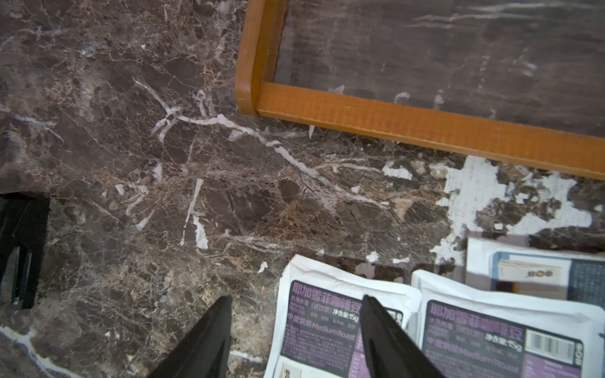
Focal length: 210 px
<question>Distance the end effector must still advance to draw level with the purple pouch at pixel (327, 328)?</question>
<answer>32mm</answer>
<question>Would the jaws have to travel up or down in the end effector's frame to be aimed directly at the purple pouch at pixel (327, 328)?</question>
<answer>Down</answer>
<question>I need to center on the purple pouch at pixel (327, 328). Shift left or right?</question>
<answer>Right</answer>
